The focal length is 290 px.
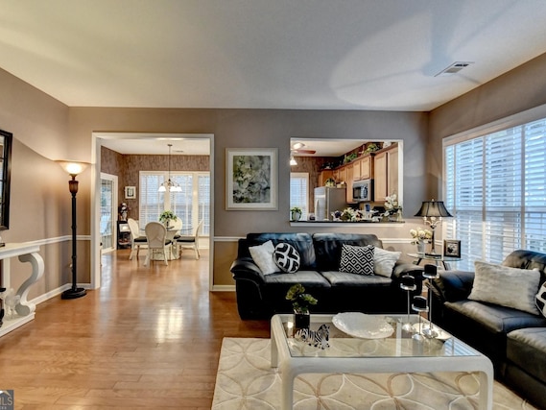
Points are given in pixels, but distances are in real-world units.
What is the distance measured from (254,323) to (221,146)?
8.28 ft

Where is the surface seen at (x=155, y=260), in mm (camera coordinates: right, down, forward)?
(-2648, 1255, 6447)

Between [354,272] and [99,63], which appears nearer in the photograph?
[99,63]

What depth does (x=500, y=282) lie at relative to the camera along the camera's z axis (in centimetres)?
255

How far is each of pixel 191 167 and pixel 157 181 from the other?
1049mm

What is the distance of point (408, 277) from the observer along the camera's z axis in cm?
220

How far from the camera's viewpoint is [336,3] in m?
2.11

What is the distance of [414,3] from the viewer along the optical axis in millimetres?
2126

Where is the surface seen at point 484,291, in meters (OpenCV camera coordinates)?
(1.83, 0.75, 2.62)

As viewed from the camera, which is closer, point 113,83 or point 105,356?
point 105,356

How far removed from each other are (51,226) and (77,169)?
85 cm

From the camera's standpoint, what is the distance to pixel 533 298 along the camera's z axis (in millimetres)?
2408

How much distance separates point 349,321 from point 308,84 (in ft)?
8.66

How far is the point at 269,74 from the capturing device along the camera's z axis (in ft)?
10.5

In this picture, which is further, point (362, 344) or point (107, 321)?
point (107, 321)

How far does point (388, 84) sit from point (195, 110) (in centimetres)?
265

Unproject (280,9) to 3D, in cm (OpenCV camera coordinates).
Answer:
(5, -144, 215)

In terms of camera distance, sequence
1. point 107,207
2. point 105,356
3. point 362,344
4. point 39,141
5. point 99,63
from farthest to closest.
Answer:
point 107,207, point 39,141, point 99,63, point 105,356, point 362,344

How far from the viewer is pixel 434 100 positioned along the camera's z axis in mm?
4074

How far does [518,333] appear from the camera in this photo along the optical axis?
2078 millimetres

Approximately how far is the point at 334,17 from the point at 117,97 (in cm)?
300

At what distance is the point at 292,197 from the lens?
8.27m

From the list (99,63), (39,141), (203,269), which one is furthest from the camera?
(203,269)
